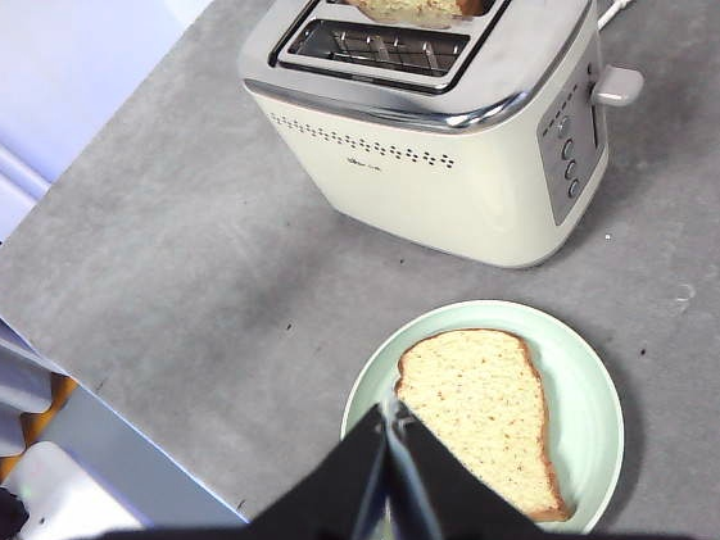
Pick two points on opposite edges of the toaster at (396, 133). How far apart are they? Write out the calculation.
Actual size ≈ 25.2 cm
Endpoints: (280, 133), (606, 133)
Apparent size = 606 - 280 = 326 px
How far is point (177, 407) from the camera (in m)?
0.545
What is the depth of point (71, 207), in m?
0.764
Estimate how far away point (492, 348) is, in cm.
43.5
